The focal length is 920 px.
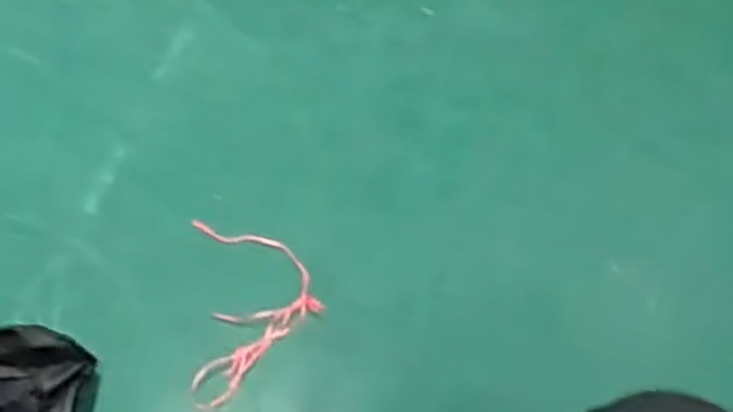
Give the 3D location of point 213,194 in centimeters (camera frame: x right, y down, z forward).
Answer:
(-22.1, -1.7, 131.6)

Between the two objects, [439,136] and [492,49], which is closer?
[439,136]

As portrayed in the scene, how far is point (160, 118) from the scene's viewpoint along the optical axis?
1397 mm

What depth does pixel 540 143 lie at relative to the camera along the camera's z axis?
135.7cm

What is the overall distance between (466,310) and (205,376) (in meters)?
0.353

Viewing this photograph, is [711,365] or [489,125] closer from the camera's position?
[711,365]

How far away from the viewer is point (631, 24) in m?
1.490

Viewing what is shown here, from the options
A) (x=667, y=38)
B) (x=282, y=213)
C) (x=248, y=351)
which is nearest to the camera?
(x=248, y=351)

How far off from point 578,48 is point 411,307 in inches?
21.03

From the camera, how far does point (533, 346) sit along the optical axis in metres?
1.206

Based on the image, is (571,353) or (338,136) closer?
(571,353)

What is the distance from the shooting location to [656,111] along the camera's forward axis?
1.347 meters

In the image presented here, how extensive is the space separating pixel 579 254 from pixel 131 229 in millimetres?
620

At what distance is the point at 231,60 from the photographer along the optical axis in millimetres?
1497

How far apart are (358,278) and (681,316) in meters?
0.420

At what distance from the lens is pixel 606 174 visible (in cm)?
130.9

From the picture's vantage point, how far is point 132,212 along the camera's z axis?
1.296 m

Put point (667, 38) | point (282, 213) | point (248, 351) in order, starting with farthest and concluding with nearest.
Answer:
point (667, 38), point (282, 213), point (248, 351)

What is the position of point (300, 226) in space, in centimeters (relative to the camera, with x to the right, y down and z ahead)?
(-9.3, 2.9, 128.9)

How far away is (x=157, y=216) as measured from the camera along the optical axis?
129.3 cm

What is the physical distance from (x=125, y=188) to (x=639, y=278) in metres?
0.724

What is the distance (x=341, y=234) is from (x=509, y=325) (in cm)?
25.8

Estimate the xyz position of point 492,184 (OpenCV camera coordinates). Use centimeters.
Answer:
(17.5, -2.9, 131.9)
